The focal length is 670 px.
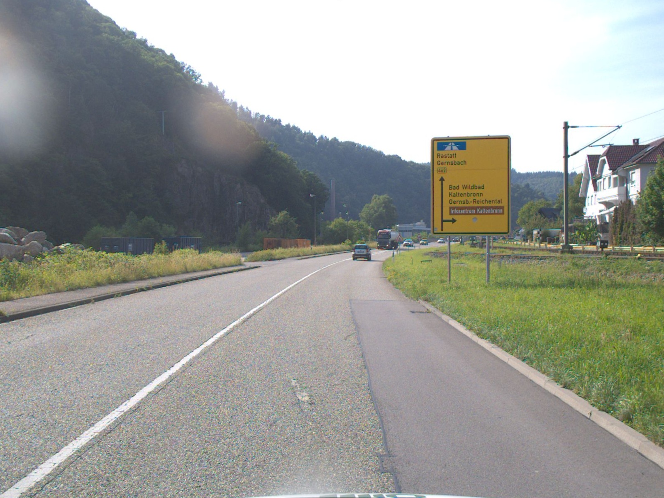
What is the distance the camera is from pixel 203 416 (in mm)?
6152

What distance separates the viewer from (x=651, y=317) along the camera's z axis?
10632 millimetres

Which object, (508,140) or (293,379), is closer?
(293,379)

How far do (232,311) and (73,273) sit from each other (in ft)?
27.7

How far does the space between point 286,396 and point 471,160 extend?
15725mm

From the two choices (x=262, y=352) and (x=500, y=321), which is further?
(x=500, y=321)

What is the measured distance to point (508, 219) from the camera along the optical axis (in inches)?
835

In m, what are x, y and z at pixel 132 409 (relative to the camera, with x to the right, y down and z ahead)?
(-1.89, 1.45, 6.36)

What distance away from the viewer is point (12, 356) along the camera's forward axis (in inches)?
357

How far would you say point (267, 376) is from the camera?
807cm

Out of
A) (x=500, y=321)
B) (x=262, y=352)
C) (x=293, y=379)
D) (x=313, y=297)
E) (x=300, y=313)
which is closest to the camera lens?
(x=293, y=379)

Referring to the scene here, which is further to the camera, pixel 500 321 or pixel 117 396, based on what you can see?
pixel 500 321

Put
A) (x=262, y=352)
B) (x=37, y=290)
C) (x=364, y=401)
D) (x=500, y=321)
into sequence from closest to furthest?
1. (x=364, y=401)
2. (x=262, y=352)
3. (x=500, y=321)
4. (x=37, y=290)

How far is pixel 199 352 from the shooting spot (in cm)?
980

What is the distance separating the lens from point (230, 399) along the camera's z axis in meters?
6.84

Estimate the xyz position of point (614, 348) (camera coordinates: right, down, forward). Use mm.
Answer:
(3282, 1098, 7752)

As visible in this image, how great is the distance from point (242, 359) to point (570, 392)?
4.28 m

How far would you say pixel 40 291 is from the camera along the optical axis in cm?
1802

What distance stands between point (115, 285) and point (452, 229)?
11.3 m

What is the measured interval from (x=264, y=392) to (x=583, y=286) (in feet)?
41.7

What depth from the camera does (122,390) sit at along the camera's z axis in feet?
23.7

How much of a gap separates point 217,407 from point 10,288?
556 inches

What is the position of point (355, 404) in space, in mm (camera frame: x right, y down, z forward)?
(231, 1482, 6692)
